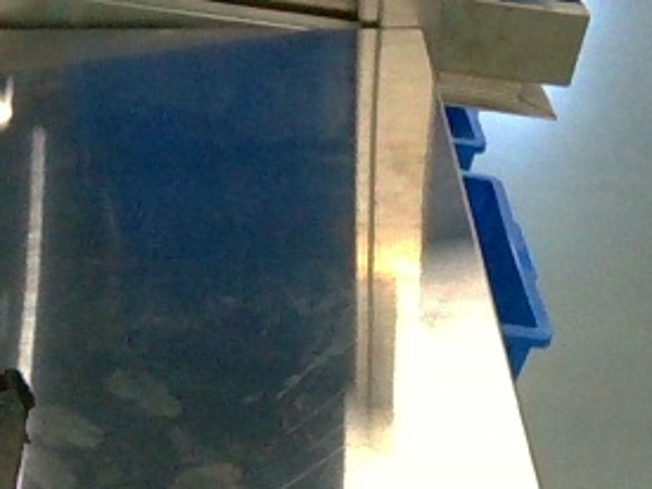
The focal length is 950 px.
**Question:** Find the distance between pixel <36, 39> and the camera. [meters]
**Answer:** 0.717 m

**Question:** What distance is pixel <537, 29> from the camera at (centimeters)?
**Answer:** 79.2 cm

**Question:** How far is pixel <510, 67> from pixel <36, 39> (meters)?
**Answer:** 0.394 m

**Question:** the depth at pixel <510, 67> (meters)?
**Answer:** 0.810 m

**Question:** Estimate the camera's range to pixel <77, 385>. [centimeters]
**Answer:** 40.1 cm

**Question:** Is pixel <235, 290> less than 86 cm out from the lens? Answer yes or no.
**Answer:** yes

